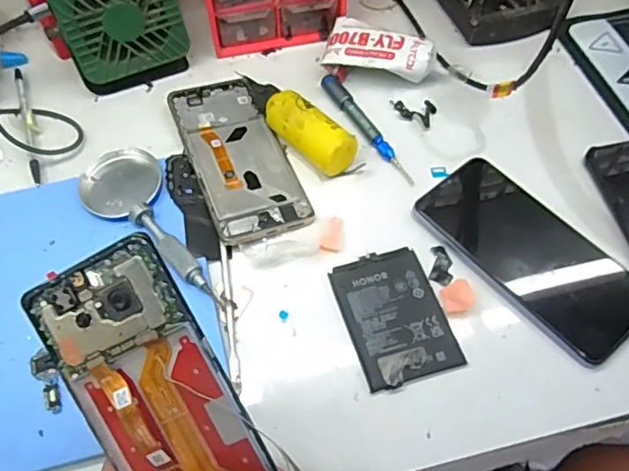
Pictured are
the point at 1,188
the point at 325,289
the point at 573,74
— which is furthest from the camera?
the point at 573,74

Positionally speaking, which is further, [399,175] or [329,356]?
[399,175]

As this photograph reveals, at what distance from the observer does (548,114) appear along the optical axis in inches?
19.03

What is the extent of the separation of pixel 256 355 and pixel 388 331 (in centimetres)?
9.1

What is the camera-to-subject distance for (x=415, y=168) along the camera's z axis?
456mm

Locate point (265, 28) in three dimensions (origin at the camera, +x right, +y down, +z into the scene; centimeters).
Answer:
(-4.7, -19.5, 52.9)

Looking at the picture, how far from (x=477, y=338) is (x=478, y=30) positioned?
291 millimetres

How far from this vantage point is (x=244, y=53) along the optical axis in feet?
1.733

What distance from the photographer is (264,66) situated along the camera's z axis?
518mm

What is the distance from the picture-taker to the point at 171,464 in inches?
10.61

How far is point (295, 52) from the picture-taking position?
1.732ft

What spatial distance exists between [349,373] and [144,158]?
234 millimetres

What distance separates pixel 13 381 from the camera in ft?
1.159

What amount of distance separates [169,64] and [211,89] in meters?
0.050

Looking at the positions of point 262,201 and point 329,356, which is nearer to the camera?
point 329,356

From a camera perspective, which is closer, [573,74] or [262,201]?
[262,201]

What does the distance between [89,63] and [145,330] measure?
306mm

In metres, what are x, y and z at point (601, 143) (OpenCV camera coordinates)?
(0.228, -0.073, 0.462)

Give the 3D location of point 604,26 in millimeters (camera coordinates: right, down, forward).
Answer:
(267, -192, 537)

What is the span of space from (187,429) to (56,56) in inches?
16.30

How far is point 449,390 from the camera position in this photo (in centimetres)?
36.2

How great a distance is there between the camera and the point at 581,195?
440 mm

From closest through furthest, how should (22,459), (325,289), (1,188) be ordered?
(22,459), (325,289), (1,188)
